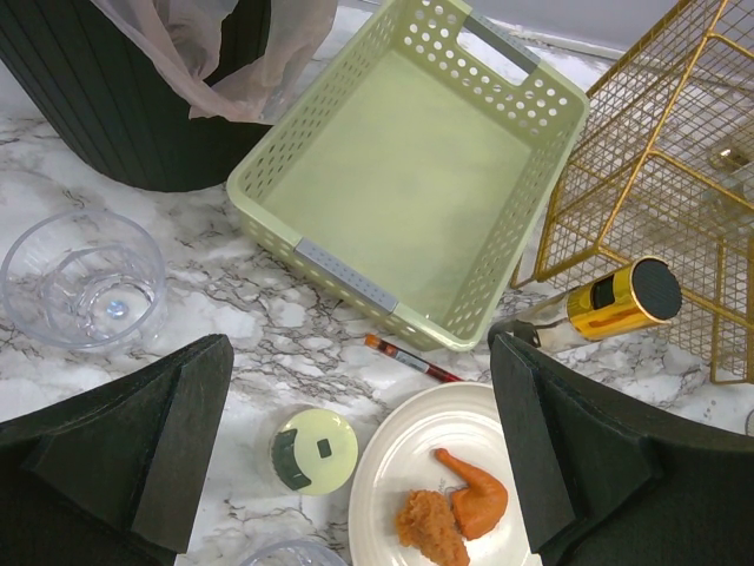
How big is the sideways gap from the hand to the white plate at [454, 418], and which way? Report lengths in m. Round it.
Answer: right by 0.07
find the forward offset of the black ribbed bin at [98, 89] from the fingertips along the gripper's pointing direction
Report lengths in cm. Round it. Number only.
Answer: 17
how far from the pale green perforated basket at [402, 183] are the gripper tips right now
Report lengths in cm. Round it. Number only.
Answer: 32
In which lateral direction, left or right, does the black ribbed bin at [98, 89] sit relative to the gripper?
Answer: left
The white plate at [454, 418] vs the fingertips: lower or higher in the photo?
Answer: lower
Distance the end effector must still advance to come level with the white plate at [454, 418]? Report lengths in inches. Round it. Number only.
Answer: 3
